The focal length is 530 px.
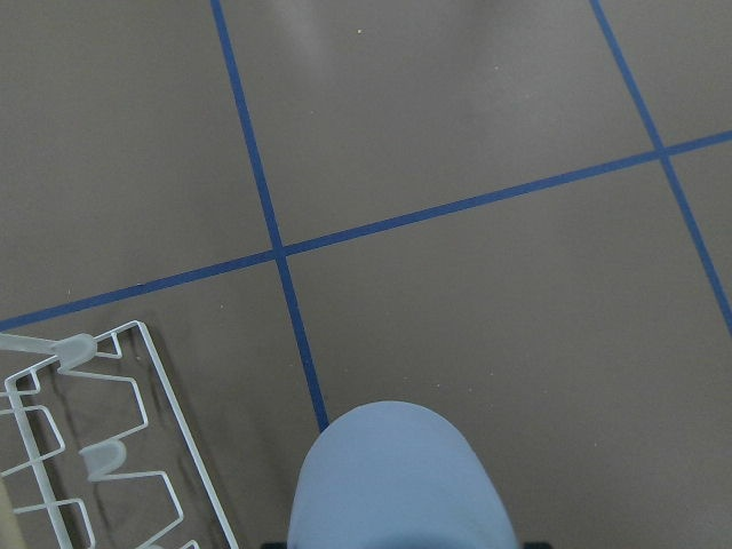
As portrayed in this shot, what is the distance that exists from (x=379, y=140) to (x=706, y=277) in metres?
0.35

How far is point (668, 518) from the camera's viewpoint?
18.58 inches

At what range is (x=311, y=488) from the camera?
0.506 feet

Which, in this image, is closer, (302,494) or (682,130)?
(302,494)

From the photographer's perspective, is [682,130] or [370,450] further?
[682,130]

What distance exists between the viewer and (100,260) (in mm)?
516

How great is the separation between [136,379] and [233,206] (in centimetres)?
18.7

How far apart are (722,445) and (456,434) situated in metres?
0.43

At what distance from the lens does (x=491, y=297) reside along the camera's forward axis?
51.1cm

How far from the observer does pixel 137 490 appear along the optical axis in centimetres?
47.4

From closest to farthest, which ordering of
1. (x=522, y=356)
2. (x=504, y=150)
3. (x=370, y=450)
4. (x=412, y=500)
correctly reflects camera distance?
(x=412, y=500), (x=370, y=450), (x=522, y=356), (x=504, y=150)

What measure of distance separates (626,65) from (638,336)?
11.26 inches

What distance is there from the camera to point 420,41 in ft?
1.85

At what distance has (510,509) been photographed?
47.4cm

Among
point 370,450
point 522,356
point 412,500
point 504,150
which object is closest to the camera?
point 412,500

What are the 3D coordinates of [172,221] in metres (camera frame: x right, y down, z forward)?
(-0.191, -0.055, 0.524)

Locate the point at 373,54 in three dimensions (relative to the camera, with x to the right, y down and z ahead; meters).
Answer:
(0.008, -0.235, 0.560)

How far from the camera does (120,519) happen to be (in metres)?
0.47

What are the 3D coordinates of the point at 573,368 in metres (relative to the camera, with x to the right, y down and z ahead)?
(0.195, 0.086, 0.498)

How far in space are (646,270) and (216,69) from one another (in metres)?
0.48

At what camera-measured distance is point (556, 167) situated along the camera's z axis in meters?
0.54

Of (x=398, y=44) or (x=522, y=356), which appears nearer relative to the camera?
(x=522, y=356)

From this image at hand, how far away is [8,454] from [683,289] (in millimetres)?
650
